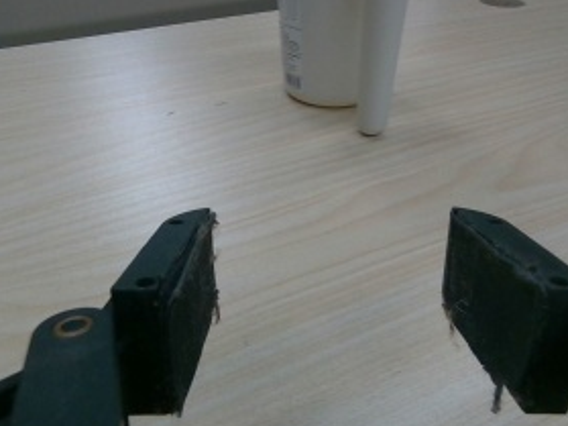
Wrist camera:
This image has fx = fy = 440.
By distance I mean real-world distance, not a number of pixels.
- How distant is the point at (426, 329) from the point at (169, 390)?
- 4.1 inches
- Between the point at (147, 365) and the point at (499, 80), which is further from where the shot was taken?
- the point at (499, 80)
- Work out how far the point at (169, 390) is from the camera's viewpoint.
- 2.9 inches
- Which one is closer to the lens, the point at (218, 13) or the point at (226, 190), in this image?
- the point at (226, 190)
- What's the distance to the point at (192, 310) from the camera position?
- 3.4 inches
